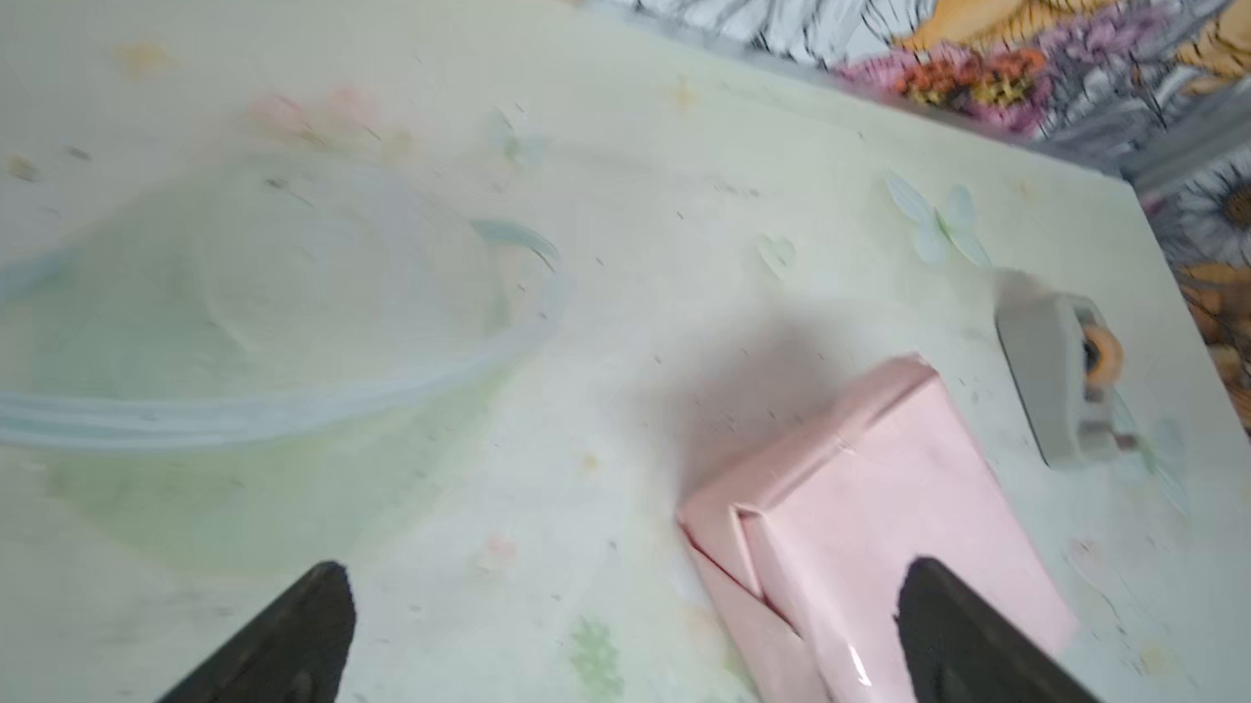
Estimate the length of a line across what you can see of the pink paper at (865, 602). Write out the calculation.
True size ≈ 14.7 cm
Endpoints: (750, 667), (1015, 520)
Apparent size = √((1015 - 750)² + (667 - 520)²) = 303 px
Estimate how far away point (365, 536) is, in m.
0.25
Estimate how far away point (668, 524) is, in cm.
30.1
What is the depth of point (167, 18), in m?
0.31
